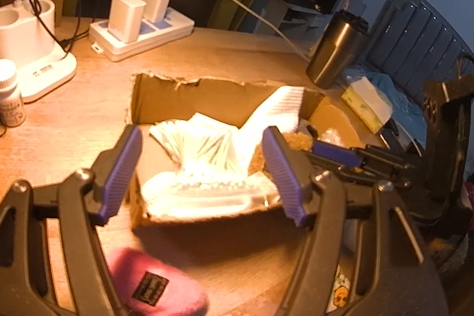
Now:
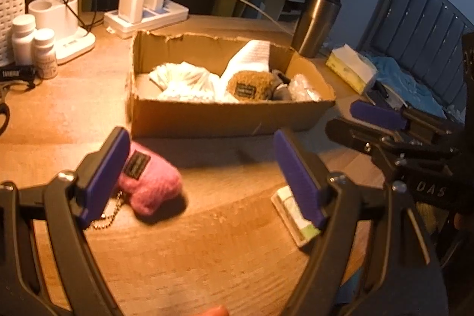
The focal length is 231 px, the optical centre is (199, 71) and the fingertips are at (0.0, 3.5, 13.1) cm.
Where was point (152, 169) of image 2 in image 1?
[172, 294]
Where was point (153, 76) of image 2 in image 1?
[156, 132]
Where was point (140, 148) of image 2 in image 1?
[152, 266]
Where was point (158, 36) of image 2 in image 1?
[166, 81]
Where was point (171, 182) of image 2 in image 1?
[196, 304]
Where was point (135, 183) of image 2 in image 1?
[150, 308]
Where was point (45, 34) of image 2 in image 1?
[4, 71]
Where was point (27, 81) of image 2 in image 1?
out of view
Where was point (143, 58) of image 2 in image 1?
[142, 106]
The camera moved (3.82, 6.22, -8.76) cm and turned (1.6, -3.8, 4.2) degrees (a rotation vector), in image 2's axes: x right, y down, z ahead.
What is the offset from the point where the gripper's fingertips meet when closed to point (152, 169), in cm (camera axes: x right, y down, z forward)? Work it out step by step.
Same point in image 1: (172, 294)
Lens distortion: too large to triangulate
Depth ≈ 17.7 cm
Right of the camera ≈ -3.9 cm
Down from the camera ≈ 8.1 cm
From the fingertips = (right, down, depth) - fingertips = (-3.9, 8.1, 17.7) - (0.0, 3.5, 13.1) = (-3.9, 4.6, 4.6) cm
If I closed now, would that point be between the fingertips? no
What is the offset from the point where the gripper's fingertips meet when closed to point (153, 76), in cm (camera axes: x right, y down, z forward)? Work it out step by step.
Same point in image 1: (156, 132)
Lens distortion: small
With the camera's turn undone = (156, 132) rotated by (-1.6, 3.8, -4.2) degrees = (176, 141)
Shift in y = 141 - 76 = 65 px
Pixels from centre = 141 - 71 = 70 px
Depth = (focal length × move down - pixels from centre × move ahead) / shift = (231 × 6.22 - 70 × (-8.76)) / 65 = (1436.82 - (-613.2)) / 65 = 2050.02 / 65 = 31.5 cm
Right of the camera ≈ -6.4 cm
Down from the camera ≈ 0.6 cm
From the fingertips = (right, down, depth) - fingertips = (-6.4, 0.6, 31.5) - (0.0, 3.5, 13.1) = (-6.4, -2.9, 18.4) cm
If I closed now, would that point be between the fingertips? no
